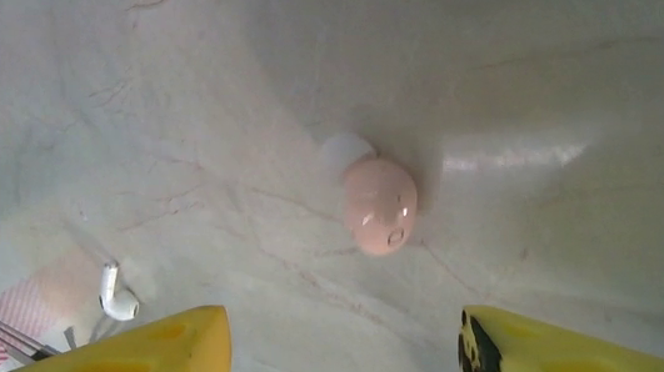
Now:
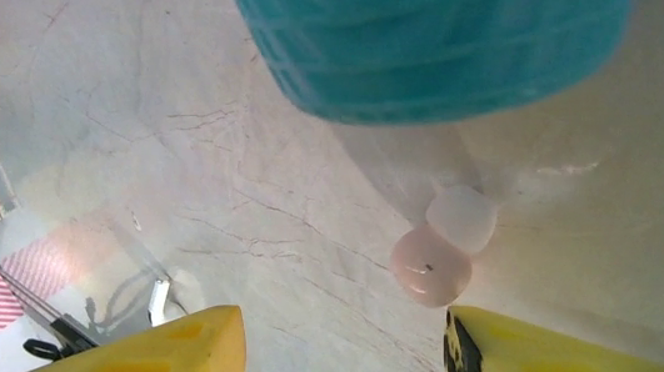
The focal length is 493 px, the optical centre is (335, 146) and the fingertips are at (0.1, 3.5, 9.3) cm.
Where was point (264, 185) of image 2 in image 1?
[164, 141]
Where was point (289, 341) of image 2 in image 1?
[214, 295]
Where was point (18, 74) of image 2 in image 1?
out of view
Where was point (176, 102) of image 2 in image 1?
[91, 81]
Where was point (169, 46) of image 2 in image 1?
[76, 31]
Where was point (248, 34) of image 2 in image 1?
[128, 4]
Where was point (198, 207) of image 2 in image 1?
[124, 180]
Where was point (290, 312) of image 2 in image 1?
[209, 264]
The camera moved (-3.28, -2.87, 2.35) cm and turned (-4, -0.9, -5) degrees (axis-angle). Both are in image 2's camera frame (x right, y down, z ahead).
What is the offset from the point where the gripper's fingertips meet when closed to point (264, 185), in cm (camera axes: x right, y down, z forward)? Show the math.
Match in image 1: (164, 141)
Lens distortion: small
With the camera's turn undone = (164, 141) rotated by (4, 0.9, 5) degrees = (175, 92)
Shift in y = 92 - 185 = -93 px
Pixels from centre = 92 - 146 = -54 px
Depth = (focal length × move down - pixels from centre × move ahead) / shift = (493 × (-2.87) - (-54) × 2.35) / (-93) = (-1414.91 - (-126.9)) / (-93) = -1288.01 / (-93) = 13.8 cm
Right of the camera = (x - centre x) × depth / focal length = (264 - 335) × 13.8 / 493 = -2.0 cm
Down from the camera = (y - centre y) × depth / focal length = (185 - 146) × 13.8 / 493 = 1.1 cm
Offset = (right, down, depth) - fingertips = (-2.0, 1.1, 13.8) - (0.1, 3.5, 9.3) = (-2.1, -2.4, 4.5) cm
Would the fingertips close on that exact spot? no
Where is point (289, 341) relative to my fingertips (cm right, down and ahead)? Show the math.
Match in image 1: (214, 295)
Lens distortion: small
With the camera's turn undone = (214, 295) rotated by (4, 0.9, 5) degrees = (213, 247)
Shift in y = 247 - 341 = -94 px
Pixels from centre = 247 - 146 = 101 px
Depth = (focal length × move down - pixels from centre × move ahead) / shift = (493 × (-2.87) - 101 × 2.35) / (-94) = (-1414.91 - 237.35) / (-94) = -1652.26 / (-94) = 17.6 cm
Right of the camera = (x - centre x) × depth / focal length = (289 - 335) × 17.6 / 493 = -1.6 cm
Down from the camera = (y - centre y) × depth / focal length = (341 - 146) × 17.6 / 493 = 7.0 cm
Offset = (right, down, depth) - fingertips = (-1.6, 7.0, 17.6) - (0.1, 3.5, 9.3) = (-1.7, 3.5, 8.3) cm
Would the fingertips close on that exact spot? no
